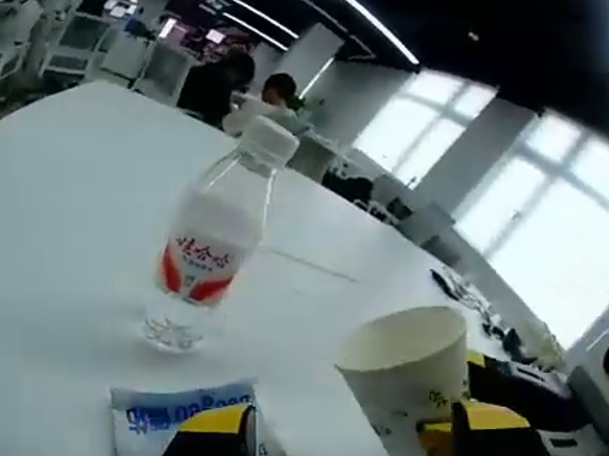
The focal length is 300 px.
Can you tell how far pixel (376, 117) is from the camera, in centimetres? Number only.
447.4

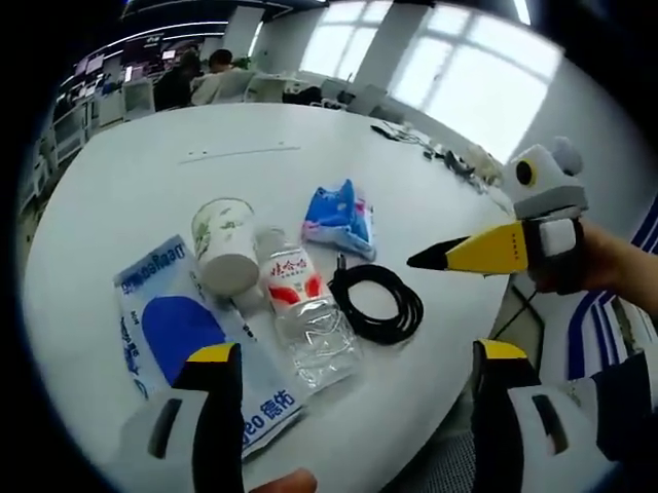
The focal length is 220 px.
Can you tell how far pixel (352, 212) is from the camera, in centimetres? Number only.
31.6

